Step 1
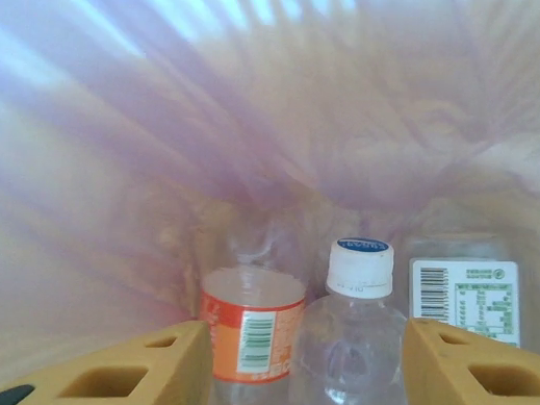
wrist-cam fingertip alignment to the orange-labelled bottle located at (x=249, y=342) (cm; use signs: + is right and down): (-2.7, +8.3)
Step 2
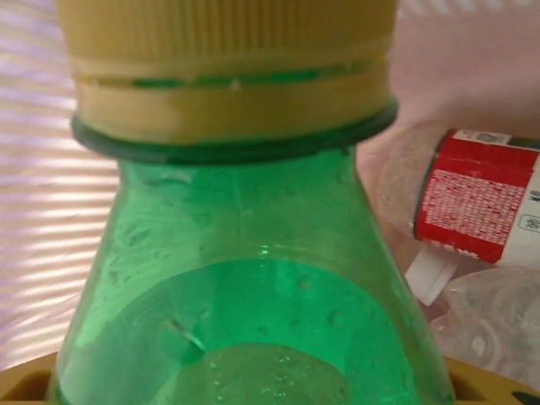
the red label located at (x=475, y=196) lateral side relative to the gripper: right
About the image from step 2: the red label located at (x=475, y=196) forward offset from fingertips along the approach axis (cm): 8.2
